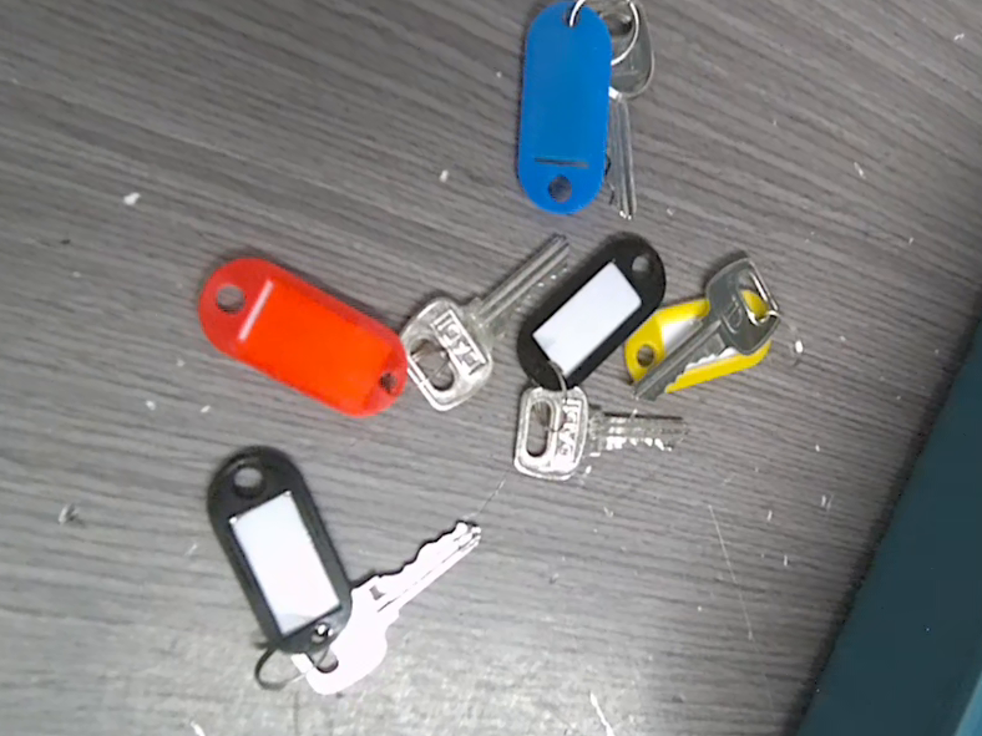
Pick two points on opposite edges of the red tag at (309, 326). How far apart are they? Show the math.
True span: about 2.2 cm
Endpoints: (280, 381), (327, 293)
Apparent span = sqrt((327 - 280)^2 + (381 - 293)^2) = 100 px
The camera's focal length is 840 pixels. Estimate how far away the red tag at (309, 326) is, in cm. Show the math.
Distance = focal length * true span / apparent span = 840 * 2.2 / 100 = 18.5 cm
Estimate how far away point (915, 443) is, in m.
0.284
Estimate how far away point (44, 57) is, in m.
0.171
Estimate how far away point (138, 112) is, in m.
0.179
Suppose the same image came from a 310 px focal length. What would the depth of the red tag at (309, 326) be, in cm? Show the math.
Distance = focal length * true span / apparent span = 310 * 2.2 / 100 = 6.8 cm
